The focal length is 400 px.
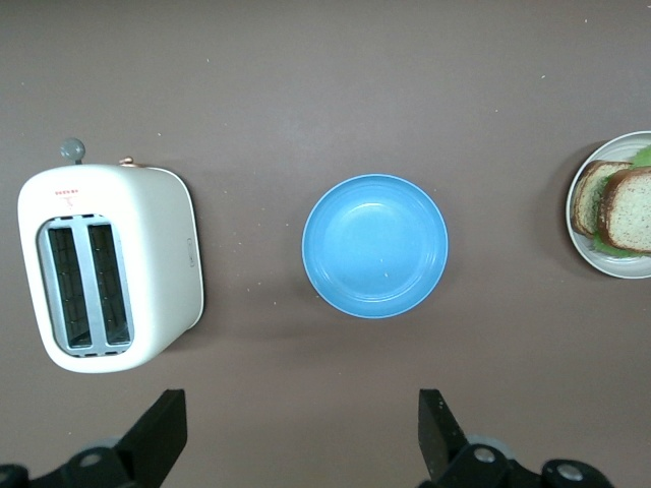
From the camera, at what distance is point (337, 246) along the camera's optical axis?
554 mm

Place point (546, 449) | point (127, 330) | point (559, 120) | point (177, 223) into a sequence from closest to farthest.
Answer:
point (127, 330) < point (177, 223) < point (559, 120) < point (546, 449)

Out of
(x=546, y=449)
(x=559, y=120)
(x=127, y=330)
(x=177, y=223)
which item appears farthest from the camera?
(x=546, y=449)

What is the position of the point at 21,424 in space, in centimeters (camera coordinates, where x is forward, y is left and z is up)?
(60.4, 47.3, -27.1)

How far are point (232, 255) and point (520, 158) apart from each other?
0.426 metres

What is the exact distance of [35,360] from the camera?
589mm

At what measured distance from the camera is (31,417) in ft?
1.976

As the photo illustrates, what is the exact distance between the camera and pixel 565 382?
0.584m

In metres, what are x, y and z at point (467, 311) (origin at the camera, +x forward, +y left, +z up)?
(0.572, -0.201, -0.092)

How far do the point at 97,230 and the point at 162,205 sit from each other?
7.2cm

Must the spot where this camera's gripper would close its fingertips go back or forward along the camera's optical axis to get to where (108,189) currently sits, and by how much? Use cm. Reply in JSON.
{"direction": "forward", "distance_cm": 23.0}

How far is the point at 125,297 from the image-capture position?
40.7 cm

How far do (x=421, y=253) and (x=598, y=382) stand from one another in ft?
1.103

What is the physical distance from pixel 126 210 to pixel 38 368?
37.5 centimetres

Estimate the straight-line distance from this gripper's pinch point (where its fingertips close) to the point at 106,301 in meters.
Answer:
0.348

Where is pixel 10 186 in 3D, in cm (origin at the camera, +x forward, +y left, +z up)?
(55.6, 45.3, 8.8)

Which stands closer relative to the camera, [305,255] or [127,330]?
[127,330]

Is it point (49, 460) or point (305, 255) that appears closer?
point (305, 255)

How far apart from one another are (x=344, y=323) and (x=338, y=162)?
0.760 feet

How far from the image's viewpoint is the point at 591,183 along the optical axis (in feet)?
1.709

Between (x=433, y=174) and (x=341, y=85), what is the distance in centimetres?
17.5

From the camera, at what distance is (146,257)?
0.411m

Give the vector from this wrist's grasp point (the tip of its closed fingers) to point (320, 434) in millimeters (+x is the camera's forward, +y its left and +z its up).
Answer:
(436, 2, -222)

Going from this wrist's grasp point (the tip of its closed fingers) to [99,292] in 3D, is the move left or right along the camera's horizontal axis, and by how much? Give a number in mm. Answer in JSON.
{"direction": "left", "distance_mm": 232}

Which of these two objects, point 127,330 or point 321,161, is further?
point 321,161

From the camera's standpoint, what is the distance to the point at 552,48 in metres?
0.522

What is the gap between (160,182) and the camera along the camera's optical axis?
1.549ft
